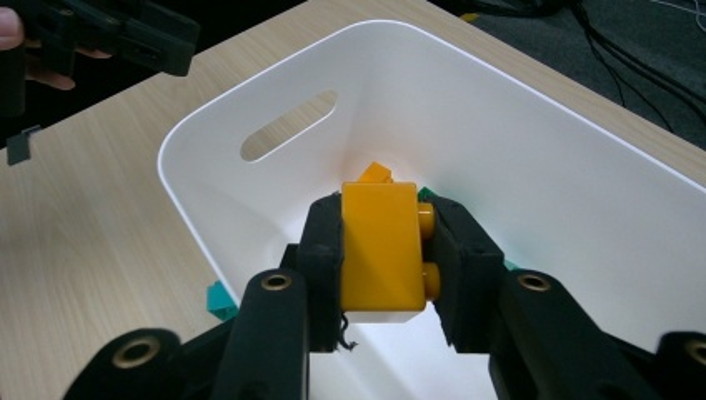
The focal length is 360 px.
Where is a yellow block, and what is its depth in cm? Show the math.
Position in the image: (380, 270)
Edges: (383, 184), (383, 310)
Apparent span = 310 - 184 = 126 px
Actual span ≈ 3.3 cm
Depth = focal length · actual span / apparent span = 360 · 3.3 / 126 = 9.4 cm
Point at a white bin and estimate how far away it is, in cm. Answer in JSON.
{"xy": [591, 214], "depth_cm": 20.9}
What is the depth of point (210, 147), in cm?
22.0
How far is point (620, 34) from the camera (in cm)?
143.9
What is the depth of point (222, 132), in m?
0.221
